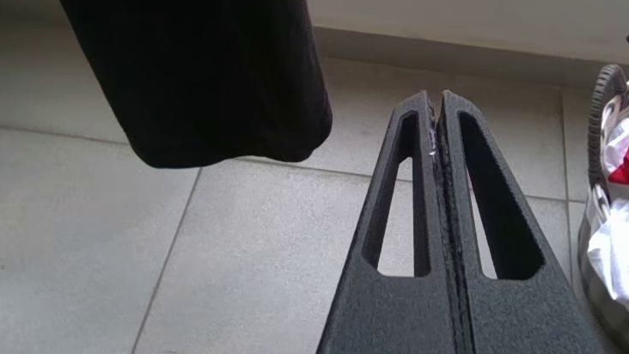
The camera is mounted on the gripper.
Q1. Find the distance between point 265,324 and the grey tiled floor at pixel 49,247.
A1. 33.8 centimetres

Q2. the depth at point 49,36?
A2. 107.4 centimetres

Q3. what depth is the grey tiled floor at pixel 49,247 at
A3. 87.8 centimetres

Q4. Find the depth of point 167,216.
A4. 89.1 centimetres

